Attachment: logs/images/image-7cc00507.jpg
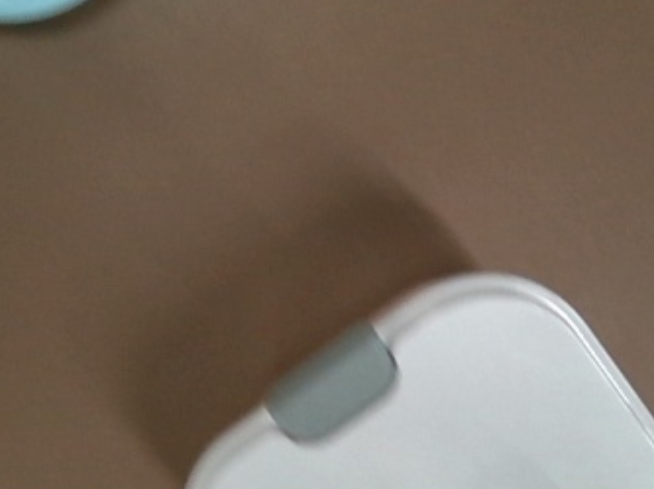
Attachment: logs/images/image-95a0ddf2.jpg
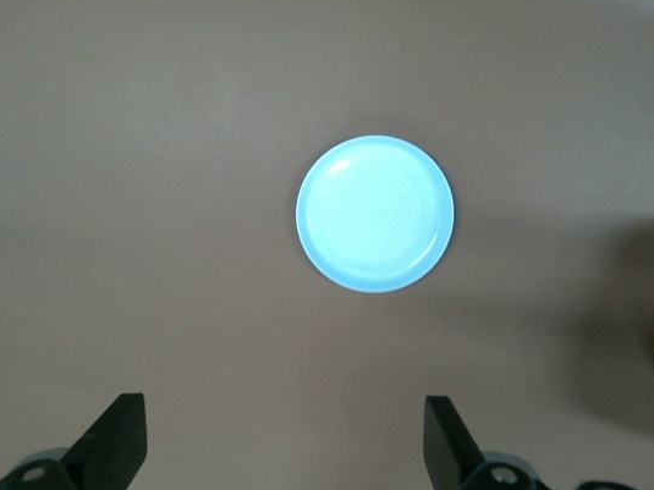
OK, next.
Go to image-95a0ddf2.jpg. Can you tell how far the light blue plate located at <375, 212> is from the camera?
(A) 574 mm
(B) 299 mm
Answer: A
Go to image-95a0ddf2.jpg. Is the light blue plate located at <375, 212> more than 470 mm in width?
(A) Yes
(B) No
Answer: B
